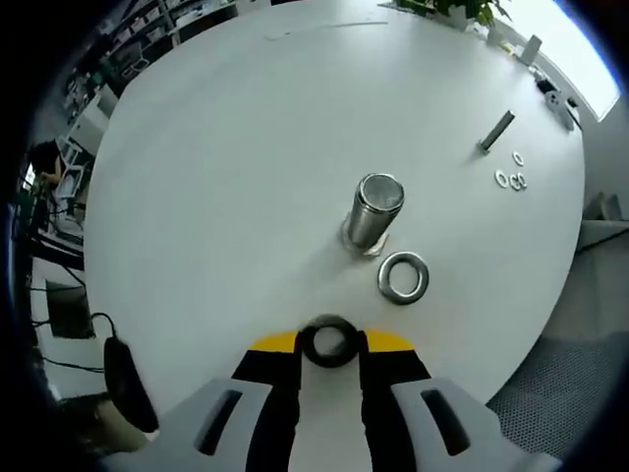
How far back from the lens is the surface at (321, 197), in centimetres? Roughly 14.8 centimetres.
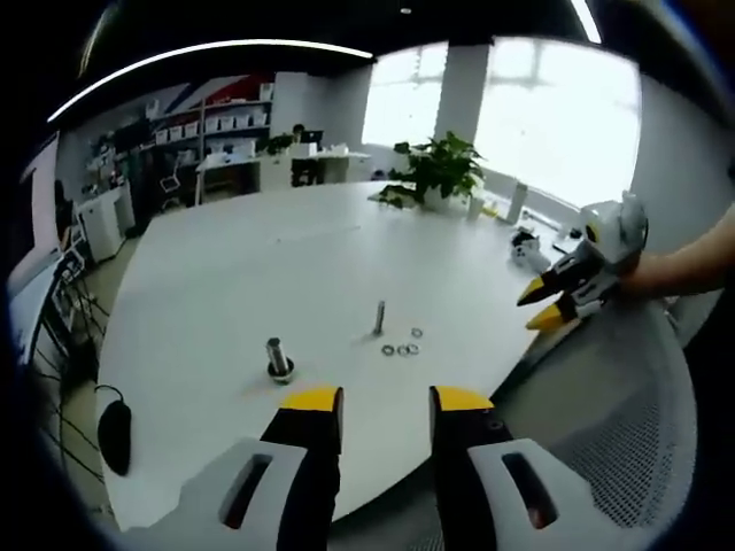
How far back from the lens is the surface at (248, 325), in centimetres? Roughly 34.8 centimetres.
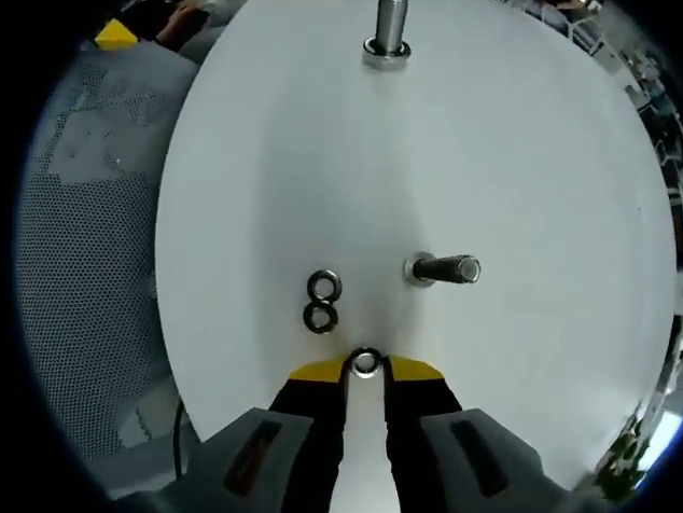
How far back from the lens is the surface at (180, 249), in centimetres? Roughly 13.4 centimetres.
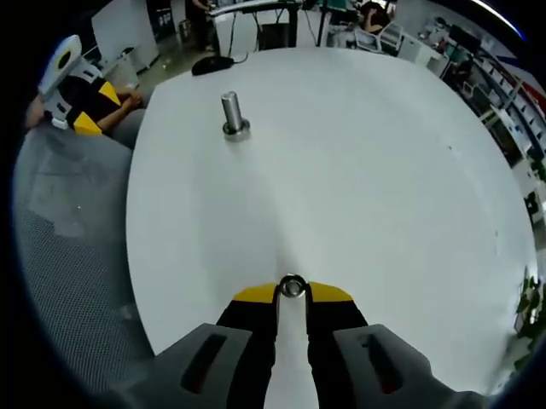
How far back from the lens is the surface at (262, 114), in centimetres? Roughly 25.1 centimetres.
